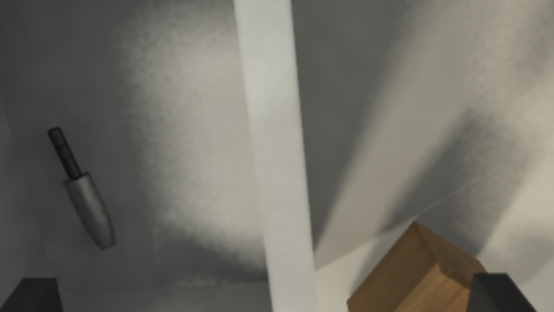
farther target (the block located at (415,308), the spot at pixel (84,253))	the spot at pixel (84,253)
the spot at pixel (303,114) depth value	0.130 metres
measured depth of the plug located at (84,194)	0.127 metres
